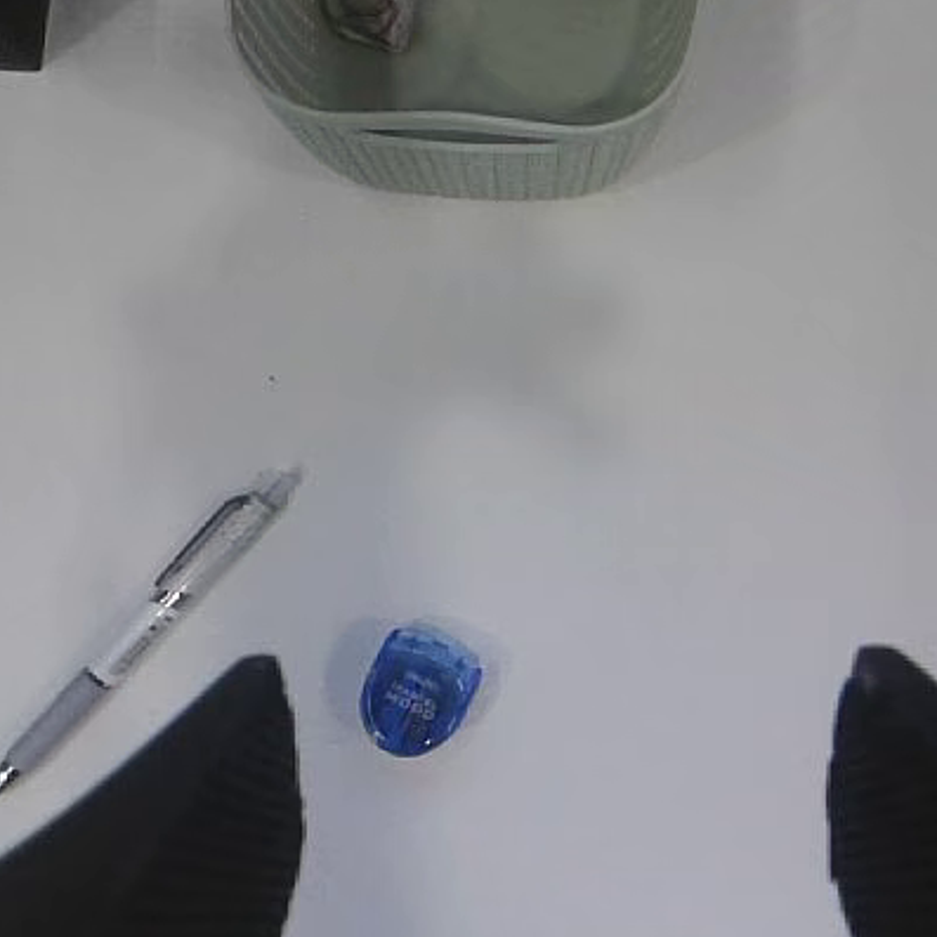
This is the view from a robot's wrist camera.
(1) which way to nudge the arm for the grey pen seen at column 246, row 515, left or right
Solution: Left.
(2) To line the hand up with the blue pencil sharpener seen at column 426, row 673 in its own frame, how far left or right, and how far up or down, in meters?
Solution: 0.041 meters left, 0.165 meters down.
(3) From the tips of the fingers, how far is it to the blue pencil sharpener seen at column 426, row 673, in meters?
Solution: 0.287 meters.
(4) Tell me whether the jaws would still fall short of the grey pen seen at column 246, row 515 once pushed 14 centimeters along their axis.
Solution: Yes.
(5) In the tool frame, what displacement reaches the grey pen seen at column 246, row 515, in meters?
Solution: 0.107 meters left, 0.124 meters down, 0.273 meters forward.
